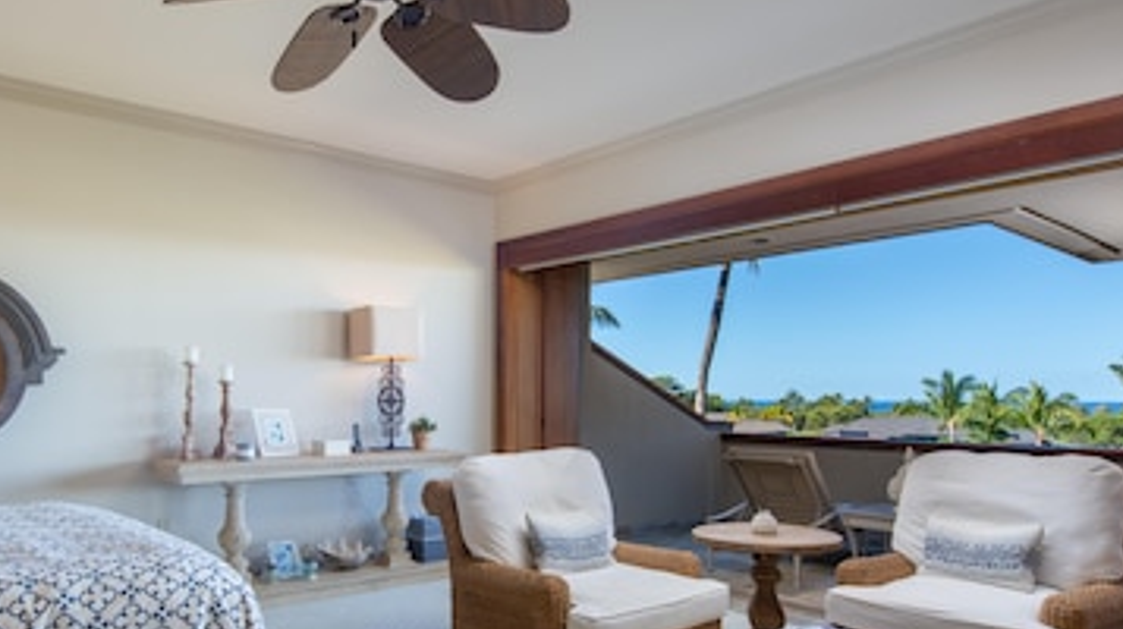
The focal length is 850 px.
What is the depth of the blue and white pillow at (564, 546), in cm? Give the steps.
Edge pixels: (527, 542), (614, 542)
Actual span ≈ 35.6 cm
Apparent span = 614 − 527 = 87 px
Depth = focal length × actual span ÷ apparent span = 850 × 35.6 ÷ 87 = 347.8 cm
